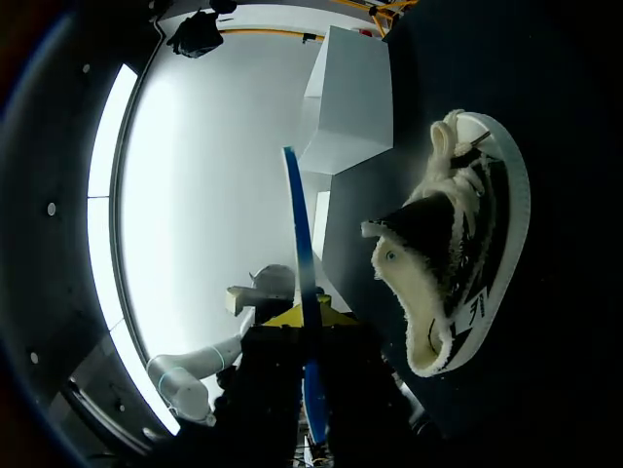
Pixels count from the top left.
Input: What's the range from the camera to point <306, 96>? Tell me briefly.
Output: It's roughly 62.9 centimetres from the lens.
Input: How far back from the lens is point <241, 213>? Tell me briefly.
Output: Depth: 150.5 centimetres.
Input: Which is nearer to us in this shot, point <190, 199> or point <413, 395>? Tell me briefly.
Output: Point <413, 395> is closer to the camera.
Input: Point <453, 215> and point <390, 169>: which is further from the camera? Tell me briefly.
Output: I'd go with point <390, 169>.
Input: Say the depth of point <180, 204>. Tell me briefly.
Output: Roughly 139.1 centimetres from the viewpoint.
